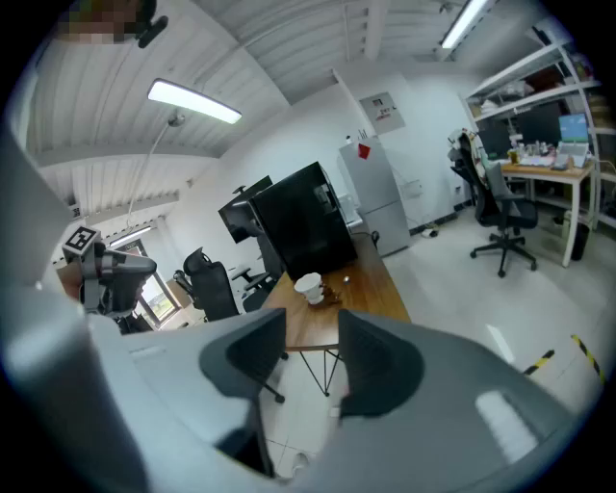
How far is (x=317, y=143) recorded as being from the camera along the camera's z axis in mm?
1968

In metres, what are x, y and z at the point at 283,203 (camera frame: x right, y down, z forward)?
(-0.115, -0.162, 0.611)

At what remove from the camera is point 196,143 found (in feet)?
5.930

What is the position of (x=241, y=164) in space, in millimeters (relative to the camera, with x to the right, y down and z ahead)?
(-1282, -1428, 2365)

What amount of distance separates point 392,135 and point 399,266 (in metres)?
1.743

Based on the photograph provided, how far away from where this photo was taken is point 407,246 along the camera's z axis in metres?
1.773

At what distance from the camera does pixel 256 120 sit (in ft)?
6.443

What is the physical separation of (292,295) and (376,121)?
2282 mm

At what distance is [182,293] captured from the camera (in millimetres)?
3389

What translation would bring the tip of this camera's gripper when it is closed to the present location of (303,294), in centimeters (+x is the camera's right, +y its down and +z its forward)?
(-1.5, 13.4, 38.3)

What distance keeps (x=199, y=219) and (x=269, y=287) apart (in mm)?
3206

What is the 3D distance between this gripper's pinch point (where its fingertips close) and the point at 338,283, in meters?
0.501

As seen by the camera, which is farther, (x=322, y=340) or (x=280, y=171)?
(x=280, y=171)

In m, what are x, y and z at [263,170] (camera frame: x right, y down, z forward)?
(-0.814, -1.219, 2.315)

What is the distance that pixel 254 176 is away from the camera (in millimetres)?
2389

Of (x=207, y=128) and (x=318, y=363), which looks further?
(x=207, y=128)

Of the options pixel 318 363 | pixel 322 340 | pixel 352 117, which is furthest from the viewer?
pixel 352 117

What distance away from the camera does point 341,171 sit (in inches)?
76.59

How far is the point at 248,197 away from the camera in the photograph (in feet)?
7.021

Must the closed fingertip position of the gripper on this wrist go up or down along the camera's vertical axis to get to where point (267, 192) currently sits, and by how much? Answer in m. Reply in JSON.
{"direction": "up", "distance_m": 0.269}

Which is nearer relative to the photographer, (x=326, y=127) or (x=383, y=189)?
(x=383, y=189)

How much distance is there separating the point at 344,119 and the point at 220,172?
247.3 cm

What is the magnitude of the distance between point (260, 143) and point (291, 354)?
9.761 ft

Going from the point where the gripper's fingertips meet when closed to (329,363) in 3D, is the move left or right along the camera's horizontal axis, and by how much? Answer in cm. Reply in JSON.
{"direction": "right", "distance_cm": 15.3}

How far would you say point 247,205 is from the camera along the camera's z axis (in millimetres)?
2190

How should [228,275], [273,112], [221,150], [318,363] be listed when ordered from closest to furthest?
[318,363]
[273,112]
[221,150]
[228,275]

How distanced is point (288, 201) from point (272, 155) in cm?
209.1
